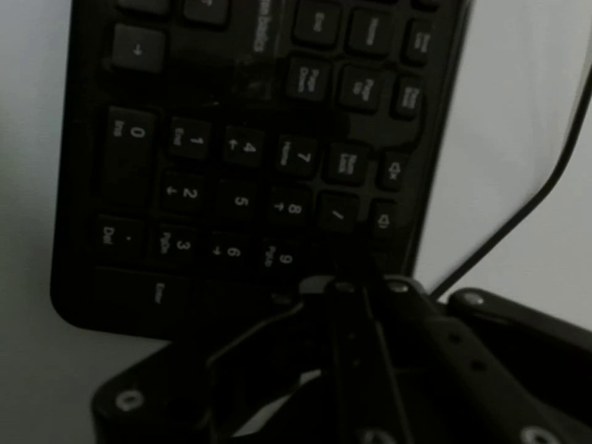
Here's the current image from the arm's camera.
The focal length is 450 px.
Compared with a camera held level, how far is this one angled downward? 72 deg
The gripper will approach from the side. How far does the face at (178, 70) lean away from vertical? 85 deg
